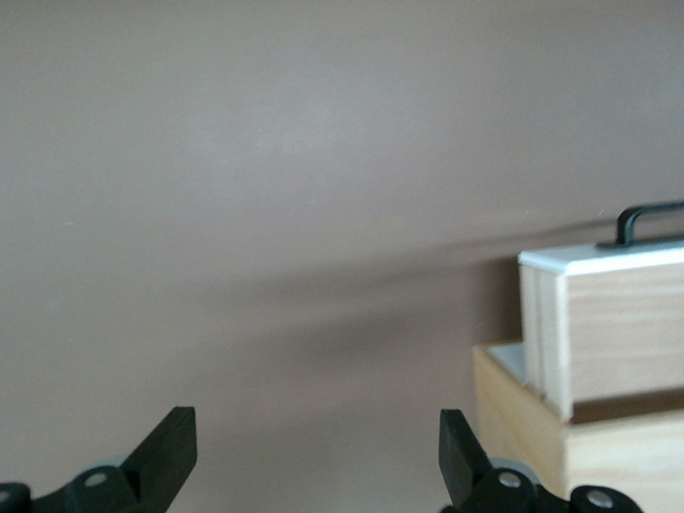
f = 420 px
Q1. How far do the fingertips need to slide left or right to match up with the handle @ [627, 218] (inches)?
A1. right 10.2 in

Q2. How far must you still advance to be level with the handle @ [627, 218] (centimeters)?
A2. 20.7 cm

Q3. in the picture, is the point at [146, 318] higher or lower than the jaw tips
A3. higher

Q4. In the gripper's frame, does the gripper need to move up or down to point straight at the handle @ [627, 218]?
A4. up

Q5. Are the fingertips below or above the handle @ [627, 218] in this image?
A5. below

